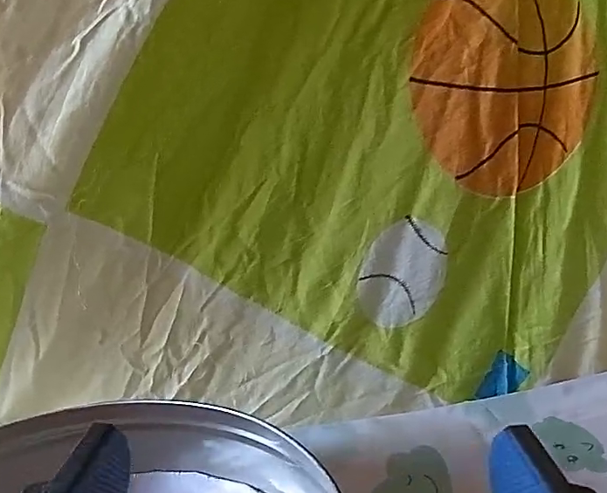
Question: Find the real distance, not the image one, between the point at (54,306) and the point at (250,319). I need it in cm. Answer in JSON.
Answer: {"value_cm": 13.5}

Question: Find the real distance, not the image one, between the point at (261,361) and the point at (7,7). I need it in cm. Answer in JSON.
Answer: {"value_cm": 28.9}

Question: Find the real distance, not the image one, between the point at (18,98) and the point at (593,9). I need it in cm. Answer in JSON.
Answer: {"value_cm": 37.7}

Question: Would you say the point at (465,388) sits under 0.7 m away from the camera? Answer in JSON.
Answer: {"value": true}

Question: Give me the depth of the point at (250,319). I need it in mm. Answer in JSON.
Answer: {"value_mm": 351}

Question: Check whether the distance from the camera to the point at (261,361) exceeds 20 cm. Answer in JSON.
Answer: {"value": true}

